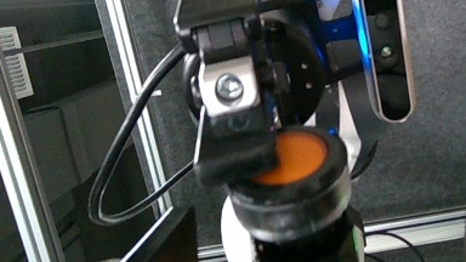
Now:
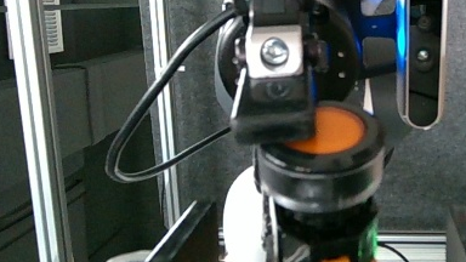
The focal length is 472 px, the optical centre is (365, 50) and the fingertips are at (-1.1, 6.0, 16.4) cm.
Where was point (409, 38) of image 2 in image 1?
[370, 36]
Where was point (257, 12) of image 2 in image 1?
[207, 50]
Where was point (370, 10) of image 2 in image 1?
[329, 14]
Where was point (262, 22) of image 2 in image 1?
[213, 59]
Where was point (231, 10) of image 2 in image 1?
[182, 47]
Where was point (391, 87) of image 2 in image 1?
[362, 86]
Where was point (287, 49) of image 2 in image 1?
[240, 82]
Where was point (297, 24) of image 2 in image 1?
[248, 55]
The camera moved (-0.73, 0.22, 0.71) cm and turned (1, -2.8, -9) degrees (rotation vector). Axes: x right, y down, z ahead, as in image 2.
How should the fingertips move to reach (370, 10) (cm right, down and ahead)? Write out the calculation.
Same point in image 1: (329, 14)
Lens distortion: small
Without the rotation = (329, 14) rotated by (-1, 2.8, 9) degrees = (357, 19)
Disparity in x = 357 - 370 = -13 px
Pixels from centre = 357 - 365 = -8 px
Depth = (focal length × move right - pixels from centre × move ahead) / disparity = (472 × (-0.73) - (-8) × 0.71) / (-13) = (-344.56 - (-5.68)) / (-13) = -338.88 / (-13) = 26.1 cm
Right of the camera = (x - centre x) × depth / focal length = (370 - 365) × 26.1 / 472 = 0.3 cm
Down from the camera = (y - centre y) × depth / focal length = (10 - 50) × 26.1 / 472 = -2.2 cm
Offset = (right, down, depth) - fingertips = (0.3, -2.2, 26.1) - (-1.1, 6.0, 16.4) = (1.4, -8.2, 9.7) cm
Between the fingers? no
